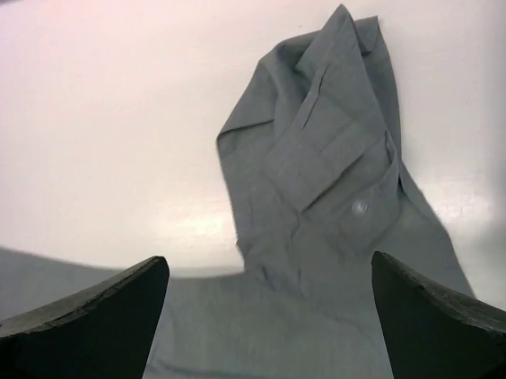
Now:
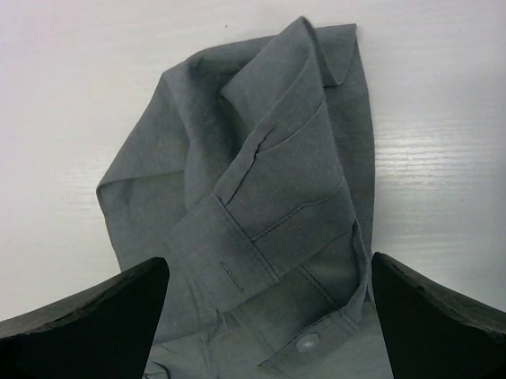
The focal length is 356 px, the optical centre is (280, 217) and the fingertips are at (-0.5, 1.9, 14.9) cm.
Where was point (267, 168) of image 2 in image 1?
[327, 98]
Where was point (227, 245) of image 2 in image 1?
[303, 158]
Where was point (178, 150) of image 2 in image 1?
[269, 108]
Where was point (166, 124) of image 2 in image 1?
[260, 93]
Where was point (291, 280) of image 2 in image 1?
[346, 181]
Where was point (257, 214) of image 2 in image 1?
[322, 132]
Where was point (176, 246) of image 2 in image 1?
[268, 169]
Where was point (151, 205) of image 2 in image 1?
[250, 148]
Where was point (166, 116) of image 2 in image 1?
[260, 87]
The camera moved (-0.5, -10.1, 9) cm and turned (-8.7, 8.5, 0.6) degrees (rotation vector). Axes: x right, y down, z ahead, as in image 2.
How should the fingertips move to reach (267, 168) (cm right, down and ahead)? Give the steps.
In image 1: (327, 98)
Lens distortion: small
Corrected for the turn = (327, 98) rotated by (8.7, -8.5, -0.6) degrees = (274, 35)
Shift in y = 35 - 168 = -133 px
Pixels from centre = 35 - 217 = -182 px
Depth = (focal length * move down - pixels from centre * move ahead) / shift = (356 * (-10.1) - (-182) * 9) / (-133) = (-3595.6 - (-1638)) / (-133) = -1957.6 / (-133) = 14.7 cm
Right of the camera = (x - centre x) * depth / focal length = (267 - 280) * 14.7 / 356 = -0.5 cm
Down from the camera = (y - centre y) * depth / focal length = (168 - 217) * 14.7 / 356 = -2.0 cm
Offset = (right, down, depth) - fingertips = (-0.5, -2.0, 14.7) - (-0.5, 1.9, 14.9) = (0.0, -3.9, -0.2) cm
Between the fingers? no
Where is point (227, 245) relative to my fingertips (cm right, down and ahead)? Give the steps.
In image 1: (303, 158)
Lens distortion: small
Corrected for the turn = (303, 158) rotated by (8.7, -8.5, -0.6) degrees = (249, 100)
Shift in y = 100 - 245 = -145 px
Pixels from centre = 100 - 217 = -117 px
Depth = (focal length * move down - pixels from centre * move ahead) / shift = (356 * (-10.1) - (-117) * 9) / (-145) = (-3595.6 - (-1053)) / (-145) = -2542.6 / (-145) = 17.5 cm
Right of the camera = (x - centre x) * depth / focal length = (227 - 280) * 17.5 / 356 = -2.6 cm
Down from the camera = (y - centre y) * depth / focal length = (245 - 217) * 17.5 / 356 = 1.4 cm
Offset = (right, down, depth) - fingertips = (-2.6, 1.4, 17.5) - (-0.5, 1.9, 14.9) = (-2.1, -0.5, 2.6) cm
Between the fingers? no
